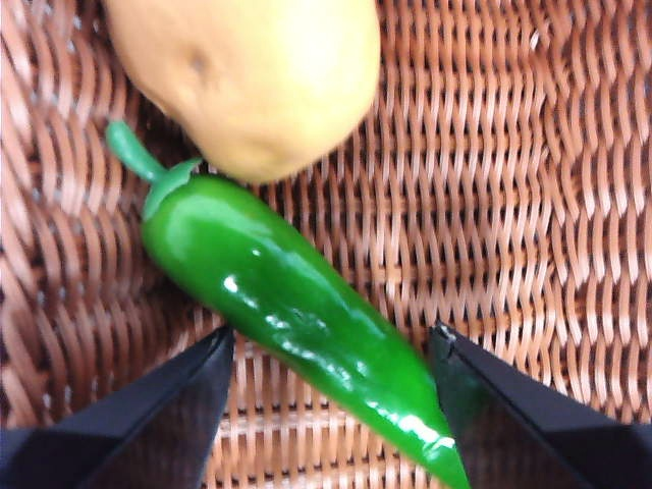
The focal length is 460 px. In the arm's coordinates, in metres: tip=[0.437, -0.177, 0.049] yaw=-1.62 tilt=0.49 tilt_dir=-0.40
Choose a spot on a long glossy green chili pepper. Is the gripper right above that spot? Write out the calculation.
Long glossy green chili pepper: at (291, 311)
Going straight down, the gripper lands at: (333, 338)
Gap right in the image ≈ -0.013 m
Gap up in the image ≈ 0.008 m
Image right, in the arm's axes = (cos(yaw), sin(yaw)) = (cos(-1.62), sin(-1.62)) = (-0.049, -0.999)
Image up, in the arm's axes = (-sin(yaw), cos(yaw)) = (0.999, -0.049)
Move = gap right × image right + gap up × image up = -0.013 × (-0.049, -0.999) + 0.008 × (0.999, -0.049) = (0.009, 0.013) m
New position = tip + move = (0.437, -0.177) + (0.009, 0.013) = (0.446, -0.164) m
Distance to move = √(0.009² + 0.013²) = 0.016 m
Lined up (within 0.02 m)? 0.016 < 0.02, so yes
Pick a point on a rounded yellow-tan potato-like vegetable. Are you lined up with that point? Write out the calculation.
Rounded yellow-tan potato-like vegetable: at (243, 76)
Going straight down, the gripper lands at: (333, 338)
Gap right in the image ≈ -0.026 m
Gap up in the image ≈ 0.059 m
Image right, in the arm's axes = (cos(yaw), sin(yaw)) = (cos(-1.62), sin(-1.62)) = (-0.049, -0.999)
Image up, in the arm's axes = (-sin(yaw), cos(yaw)) = (0.999, -0.049)
Move = gap right × image right + gap up × image up = -0.026 × (-0.049, -0.999) + 0.059 × (0.999, -0.049) = (0.060, 0.023) m
New position = tip + move = (0.437, -0.177) + (0.060, 0.023) = (0.497, -0.154) m
Distance to move = √(0.060² + 0.023²) = 0.064 m
Lined up (within 0.02 m)? 0.064 ≥ 0.02, so no
